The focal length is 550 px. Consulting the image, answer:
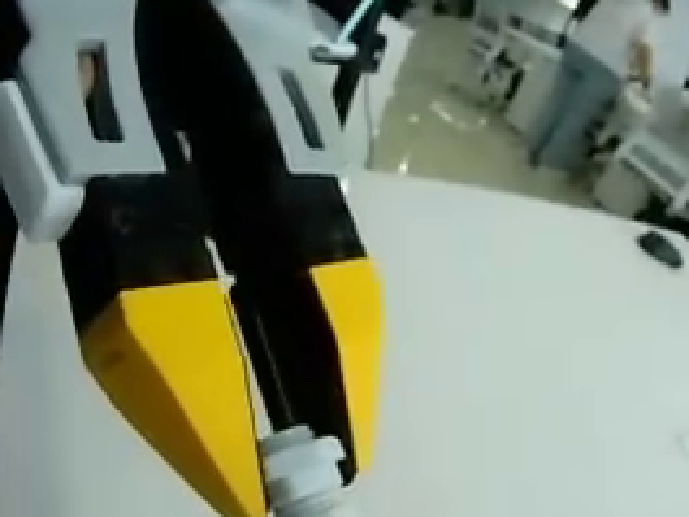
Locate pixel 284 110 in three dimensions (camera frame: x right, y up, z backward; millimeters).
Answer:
(-15, 37, -134)

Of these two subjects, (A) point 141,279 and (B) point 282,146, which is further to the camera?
(B) point 282,146

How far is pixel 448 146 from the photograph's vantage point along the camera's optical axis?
11.174 feet

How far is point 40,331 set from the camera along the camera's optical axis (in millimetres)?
329

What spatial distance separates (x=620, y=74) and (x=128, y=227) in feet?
11.727

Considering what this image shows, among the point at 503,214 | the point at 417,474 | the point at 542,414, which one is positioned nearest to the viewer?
the point at 417,474

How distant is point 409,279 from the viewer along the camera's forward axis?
52.3 centimetres

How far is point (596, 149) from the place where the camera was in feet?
11.461

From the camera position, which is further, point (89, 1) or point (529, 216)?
point (529, 216)

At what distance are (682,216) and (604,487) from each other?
2.879 meters

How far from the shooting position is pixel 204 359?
9.2 centimetres

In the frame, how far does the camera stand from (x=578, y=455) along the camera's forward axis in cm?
39.6

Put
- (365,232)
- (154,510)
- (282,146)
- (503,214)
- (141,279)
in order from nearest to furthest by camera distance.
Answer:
(141,279), (282,146), (154,510), (365,232), (503,214)

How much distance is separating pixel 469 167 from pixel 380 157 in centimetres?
60.7

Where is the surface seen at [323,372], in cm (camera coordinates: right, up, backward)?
(-0.5, -2.5, -12.0)

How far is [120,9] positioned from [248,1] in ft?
0.140

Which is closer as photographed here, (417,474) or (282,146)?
(282,146)

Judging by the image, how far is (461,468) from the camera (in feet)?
1.151

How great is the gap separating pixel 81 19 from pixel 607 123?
3841 millimetres

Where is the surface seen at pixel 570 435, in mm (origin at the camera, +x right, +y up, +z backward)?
(191, -142, -415)

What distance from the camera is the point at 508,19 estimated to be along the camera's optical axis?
4816 millimetres

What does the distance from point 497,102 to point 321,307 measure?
4.720 metres

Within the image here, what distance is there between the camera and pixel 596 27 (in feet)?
9.877
